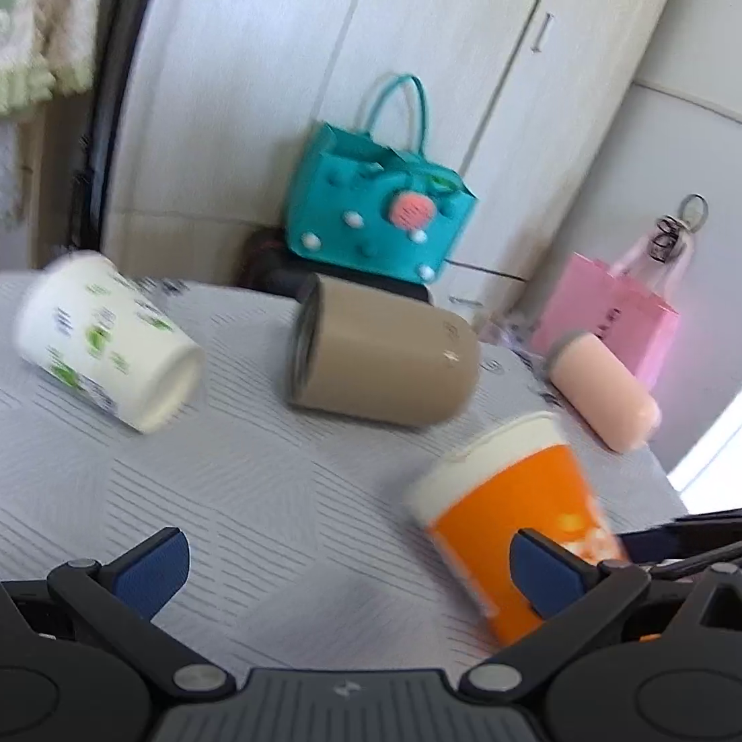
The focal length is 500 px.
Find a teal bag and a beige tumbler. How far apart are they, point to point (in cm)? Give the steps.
Teal bag: at (379, 209), depth ~ 78.1 cm
Beige tumbler: at (379, 360), depth ~ 26.7 cm
Gap in the image plane ~ 31.5 cm
Depth gap = 78.1 - 26.7 = 51.4 cm
Total distance = sqrt(gap in the image plane**2 + depth gap**2) = sqrt(31.5**2 + 51.4**2) = 60.3 cm
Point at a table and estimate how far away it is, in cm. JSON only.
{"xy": [237, 485], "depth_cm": 24.4}
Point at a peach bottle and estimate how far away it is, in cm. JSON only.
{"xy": [604, 387], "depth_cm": 39.5}
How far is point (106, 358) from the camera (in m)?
0.213
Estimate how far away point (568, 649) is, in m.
0.064
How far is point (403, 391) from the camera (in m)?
0.281
